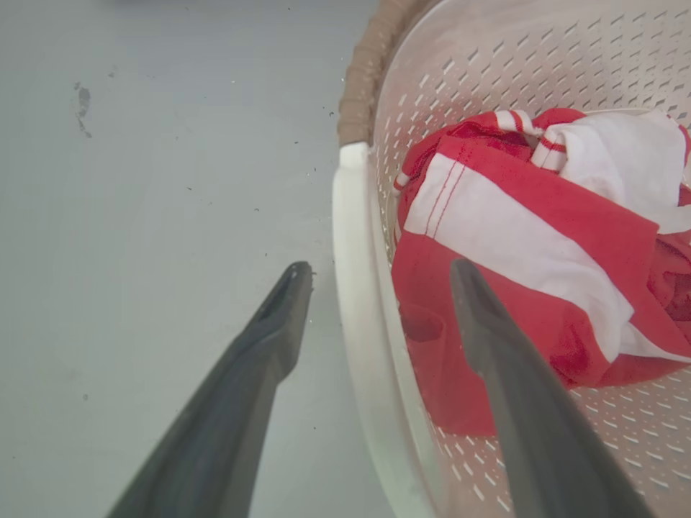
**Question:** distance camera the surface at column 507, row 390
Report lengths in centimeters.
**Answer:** In camera coordinates, the surface at column 507, row 390 has a depth of 6.5 centimeters.

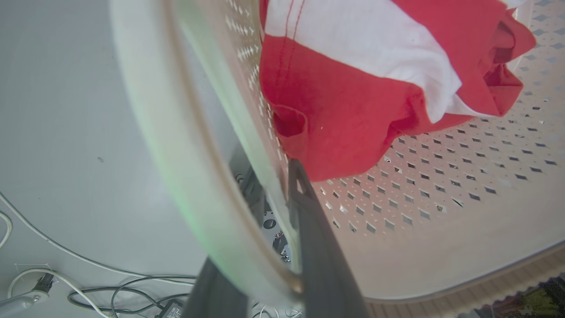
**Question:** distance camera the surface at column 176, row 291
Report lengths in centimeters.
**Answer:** In camera coordinates, the surface at column 176, row 291 has a depth of 61.0 centimeters.

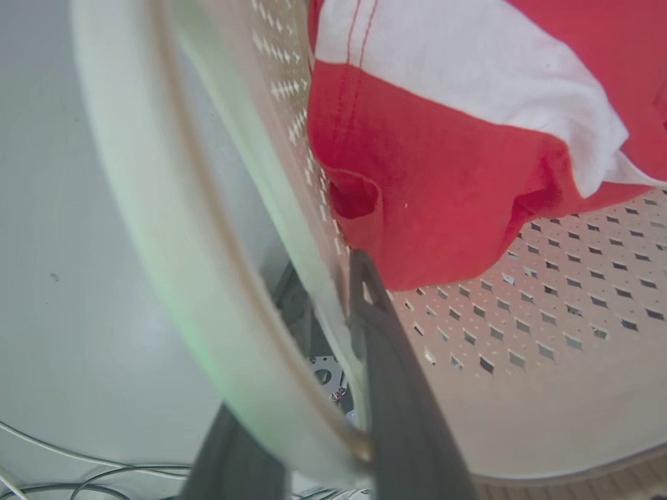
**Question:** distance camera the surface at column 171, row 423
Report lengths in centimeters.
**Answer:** In camera coordinates, the surface at column 171, row 423 has a depth of 54.7 centimeters.

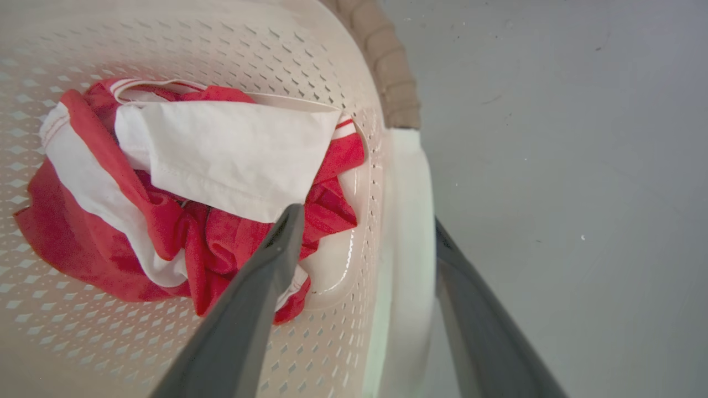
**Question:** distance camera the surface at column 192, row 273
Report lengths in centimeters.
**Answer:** In camera coordinates, the surface at column 192, row 273 has a depth of 20.5 centimeters.

